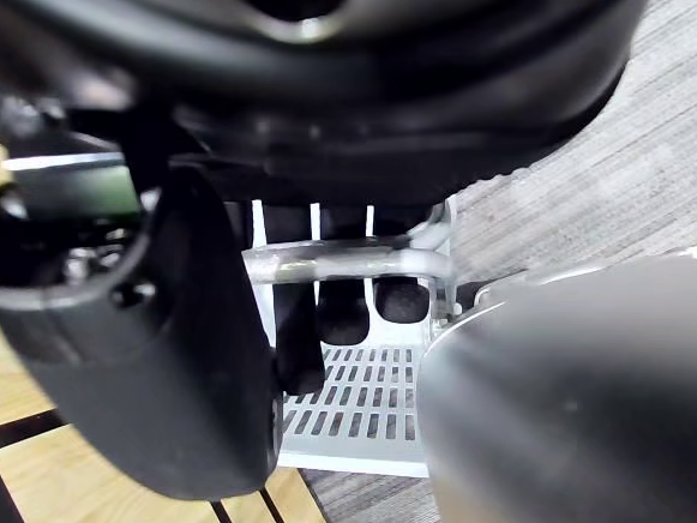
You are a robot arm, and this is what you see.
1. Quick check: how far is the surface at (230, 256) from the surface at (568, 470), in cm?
About 7.8 cm.
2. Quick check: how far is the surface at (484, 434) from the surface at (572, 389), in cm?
About 2.6 cm.
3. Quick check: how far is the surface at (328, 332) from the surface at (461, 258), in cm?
About 57.8 cm.
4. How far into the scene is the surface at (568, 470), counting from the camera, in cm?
I'd say 7.2 cm.
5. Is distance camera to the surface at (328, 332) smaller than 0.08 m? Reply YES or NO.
NO
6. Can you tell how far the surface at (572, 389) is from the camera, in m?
0.091 m.
